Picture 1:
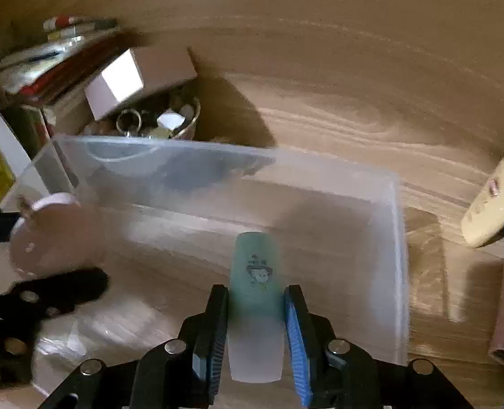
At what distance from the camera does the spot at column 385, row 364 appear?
Around 68 mm.
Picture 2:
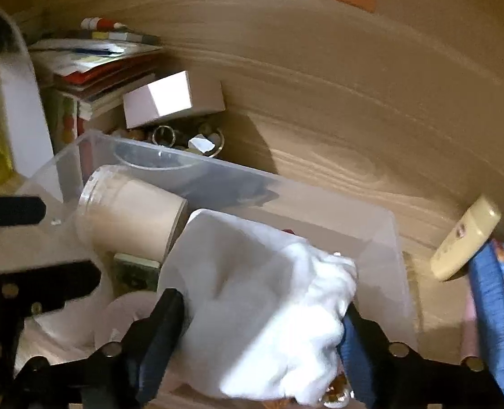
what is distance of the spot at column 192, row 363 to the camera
I'd say 89 mm.
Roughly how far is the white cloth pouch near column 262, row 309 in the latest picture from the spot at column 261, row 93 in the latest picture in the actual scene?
Best guess: 216 mm.
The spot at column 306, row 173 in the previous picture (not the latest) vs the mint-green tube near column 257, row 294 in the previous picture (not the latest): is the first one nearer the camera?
No.
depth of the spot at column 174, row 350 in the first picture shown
Maybe 71 mm.
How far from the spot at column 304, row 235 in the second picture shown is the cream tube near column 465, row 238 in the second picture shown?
The distance is about 166 mm.
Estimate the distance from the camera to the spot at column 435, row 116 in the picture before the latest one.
That's 180 mm.
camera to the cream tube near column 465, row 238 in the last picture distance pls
Maybe 210 mm.
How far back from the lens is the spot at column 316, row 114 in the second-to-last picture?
Roughly 226 mm from the viewpoint.
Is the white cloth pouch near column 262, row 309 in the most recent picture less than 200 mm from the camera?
Yes.
